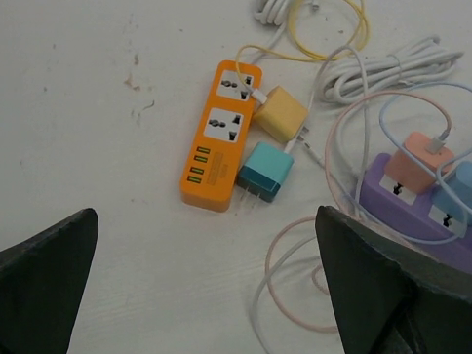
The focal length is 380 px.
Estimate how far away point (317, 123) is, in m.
0.416
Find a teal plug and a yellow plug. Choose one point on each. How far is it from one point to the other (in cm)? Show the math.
Teal plug: pixel (267, 171), depth ≈ 36.0 cm
Yellow plug: pixel (281, 113), depth ≈ 38.2 cm
Difference in the image plane ≈ 5.9 cm
Depth difference = 38.2 − 36.0 = 2.2 cm
Straight-line distance = √(difference in the image plane² + depth difference²) = √(5.9² + 2.2²) = 6.3 cm
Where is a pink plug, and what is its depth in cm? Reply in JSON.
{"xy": [410, 171], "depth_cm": 32.9}
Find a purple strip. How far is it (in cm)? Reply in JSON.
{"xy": [417, 215], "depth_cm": 33.7}
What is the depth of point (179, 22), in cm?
47.5
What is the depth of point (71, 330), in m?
0.121
